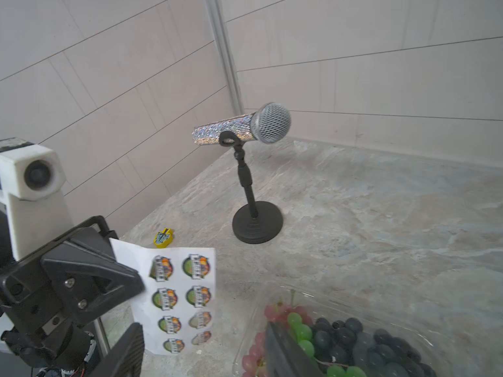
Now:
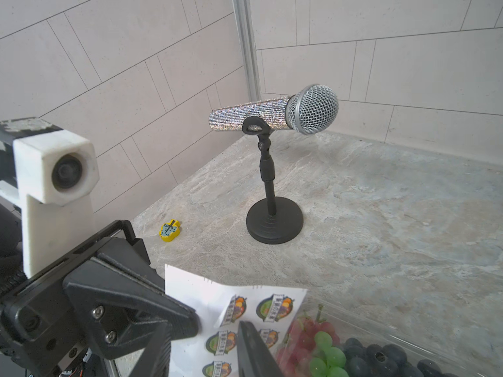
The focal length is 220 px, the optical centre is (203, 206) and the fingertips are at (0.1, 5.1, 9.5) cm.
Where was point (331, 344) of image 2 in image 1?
[300, 322]
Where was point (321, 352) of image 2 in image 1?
[292, 330]
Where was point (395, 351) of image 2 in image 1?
[353, 322]
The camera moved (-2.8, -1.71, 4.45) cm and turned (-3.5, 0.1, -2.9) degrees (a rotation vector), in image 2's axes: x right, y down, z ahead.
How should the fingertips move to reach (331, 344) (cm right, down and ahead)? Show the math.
Match in image 1: (300, 322)
Lens distortion: small
With the camera's turn undone = (300, 322) rotated by (3.5, -0.1, 2.9) degrees = (291, 310)
Disparity in x = 291 - 331 = -40 px
Pixels from centre = 291 - 203 = 88 px
Depth = (focal length · move right - pixels from centre · move ahead) / disparity = (220 · (-2.8) - 88 · 4.45) / (-40) = (-616 - 391.6) / (-40) = -1007.6 / (-40) = 25.2 cm
Right of the camera ≈ 14.7 cm
Down from the camera ≈ 14.7 cm
From the fingertips = (right, down, depth) - fingertips = (14.7, 14.7, 25.2) - (0.1, 5.1, 9.5) = (14.6, 9.6, 15.7) cm
Is that point where the fingertips would close? no
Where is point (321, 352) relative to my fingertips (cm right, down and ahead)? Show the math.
Match in image 1: (292, 330)
Lens distortion: small
With the camera's turn undone = (292, 330) rotated by (3.5, -0.1, 2.9) degrees = (283, 317)
Disparity in x = 283 - 321 = -38 px
Pixels from centre = 283 - 203 = 80 px
Depth = (focal length · move right - pixels from centre · move ahead) / disparity = (220 · (-2.8) - 80 · 4.45) / (-38) = (-616 - 356) / (-38) = -972 / (-38) = 25.6 cm
Right of the camera ≈ 13.8 cm
Down from the camera ≈ 15.9 cm
From the fingertips = (right, down, depth) - fingertips = (13.8, 15.9, 25.6) - (0.1, 5.1, 9.5) = (13.7, 10.8, 16.1) cm
Is that point where the fingertips would close? no
